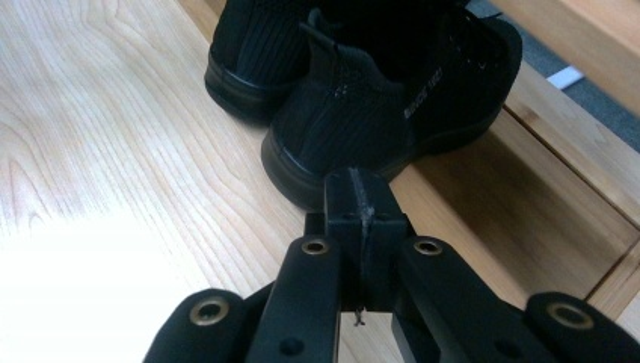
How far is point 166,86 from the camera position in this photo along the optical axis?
287 millimetres

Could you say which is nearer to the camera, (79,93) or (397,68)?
(397,68)

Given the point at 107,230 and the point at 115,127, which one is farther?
the point at 115,127

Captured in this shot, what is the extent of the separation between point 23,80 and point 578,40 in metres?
0.365

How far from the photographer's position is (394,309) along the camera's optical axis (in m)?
0.082

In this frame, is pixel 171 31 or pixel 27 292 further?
pixel 171 31

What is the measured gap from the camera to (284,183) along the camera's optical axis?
0.219 metres

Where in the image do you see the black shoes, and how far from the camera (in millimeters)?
(355,114), 178 millimeters

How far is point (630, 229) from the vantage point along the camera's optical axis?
272 mm

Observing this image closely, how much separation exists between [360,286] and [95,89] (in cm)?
29.6

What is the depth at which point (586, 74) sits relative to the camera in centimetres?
7.7

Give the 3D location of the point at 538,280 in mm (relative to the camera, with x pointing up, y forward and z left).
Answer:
(-73, 239, -161)

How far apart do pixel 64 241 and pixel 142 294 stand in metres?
0.066

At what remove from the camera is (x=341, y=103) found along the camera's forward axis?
174 millimetres

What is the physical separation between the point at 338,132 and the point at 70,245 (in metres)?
0.191

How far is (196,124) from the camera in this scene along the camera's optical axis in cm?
27.3

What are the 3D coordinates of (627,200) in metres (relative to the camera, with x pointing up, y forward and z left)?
(-0.017, 0.285, -0.269)

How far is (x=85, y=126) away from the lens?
0.258 meters
